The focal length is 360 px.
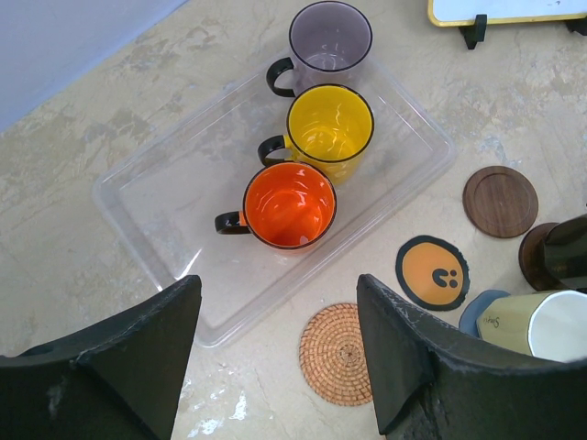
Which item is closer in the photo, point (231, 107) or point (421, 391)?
point (421, 391)

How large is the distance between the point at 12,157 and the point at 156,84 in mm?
200

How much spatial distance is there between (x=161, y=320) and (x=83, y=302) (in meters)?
0.37

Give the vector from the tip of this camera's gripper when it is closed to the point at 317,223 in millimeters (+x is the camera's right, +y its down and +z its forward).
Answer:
(31, -25, 258)

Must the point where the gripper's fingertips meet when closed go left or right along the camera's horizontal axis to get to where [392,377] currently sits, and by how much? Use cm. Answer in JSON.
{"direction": "right", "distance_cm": 3.4}

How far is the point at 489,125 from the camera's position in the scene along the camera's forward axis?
1.486ft

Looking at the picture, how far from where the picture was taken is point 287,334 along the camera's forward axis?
399 millimetres

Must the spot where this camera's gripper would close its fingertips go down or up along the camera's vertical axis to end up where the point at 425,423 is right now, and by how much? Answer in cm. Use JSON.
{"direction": "down", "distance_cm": 1.7}

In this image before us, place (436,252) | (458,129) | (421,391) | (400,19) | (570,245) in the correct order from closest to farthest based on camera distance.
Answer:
(421,391), (570,245), (436,252), (458,129), (400,19)

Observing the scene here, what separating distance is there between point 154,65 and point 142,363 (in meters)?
0.48

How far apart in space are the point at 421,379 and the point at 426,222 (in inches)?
14.78

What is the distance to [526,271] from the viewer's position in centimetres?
40.9

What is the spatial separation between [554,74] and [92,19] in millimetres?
599

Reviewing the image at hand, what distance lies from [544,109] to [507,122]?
0.05 m

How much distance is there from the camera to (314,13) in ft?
1.29

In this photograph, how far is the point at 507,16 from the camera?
1.488 ft

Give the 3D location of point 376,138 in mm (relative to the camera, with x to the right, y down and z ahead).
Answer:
(99, -106, 449)

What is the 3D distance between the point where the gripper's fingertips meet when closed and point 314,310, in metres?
0.27

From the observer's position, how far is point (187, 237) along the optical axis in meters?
0.42

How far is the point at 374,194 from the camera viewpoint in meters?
0.43

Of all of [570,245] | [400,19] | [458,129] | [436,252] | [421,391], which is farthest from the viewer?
[400,19]

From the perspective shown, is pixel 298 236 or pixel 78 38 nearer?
pixel 298 236

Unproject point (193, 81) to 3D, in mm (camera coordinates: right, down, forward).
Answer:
(-136, -186, 465)

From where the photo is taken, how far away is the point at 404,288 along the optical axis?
41.0 cm

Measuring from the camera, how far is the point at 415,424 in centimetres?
7.9

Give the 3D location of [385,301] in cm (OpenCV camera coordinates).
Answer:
(2.7, 2.4, 11.0)

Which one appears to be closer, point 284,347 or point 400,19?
point 284,347
